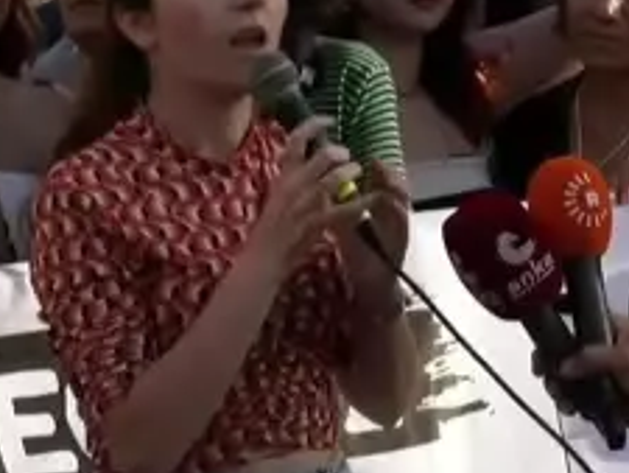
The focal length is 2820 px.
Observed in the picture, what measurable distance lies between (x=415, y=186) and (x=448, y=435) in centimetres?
44

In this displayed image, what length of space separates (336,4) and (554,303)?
1.39 m

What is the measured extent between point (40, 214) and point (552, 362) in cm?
71

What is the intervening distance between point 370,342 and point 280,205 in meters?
0.41

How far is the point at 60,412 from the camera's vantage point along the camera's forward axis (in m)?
4.54

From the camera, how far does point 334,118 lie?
3.08 meters

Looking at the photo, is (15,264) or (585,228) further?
(15,264)

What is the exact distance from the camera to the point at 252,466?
10.7ft

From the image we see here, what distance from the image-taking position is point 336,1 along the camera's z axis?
13.6 ft

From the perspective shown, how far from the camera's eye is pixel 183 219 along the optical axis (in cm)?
323

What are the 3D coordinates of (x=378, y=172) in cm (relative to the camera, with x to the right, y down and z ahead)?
(7, -7, 316)

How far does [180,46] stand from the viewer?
10.8 ft

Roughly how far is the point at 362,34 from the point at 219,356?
2.18 metres

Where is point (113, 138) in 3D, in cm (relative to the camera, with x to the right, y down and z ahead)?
(-24, -12, 332)

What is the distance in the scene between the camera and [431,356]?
472 centimetres

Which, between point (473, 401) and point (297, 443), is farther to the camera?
point (473, 401)

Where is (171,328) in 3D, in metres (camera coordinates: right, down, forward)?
(-0.16, 0.10, 3.20)

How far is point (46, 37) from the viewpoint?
628 centimetres

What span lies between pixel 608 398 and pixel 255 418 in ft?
1.81

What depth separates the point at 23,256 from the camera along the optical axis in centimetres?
466
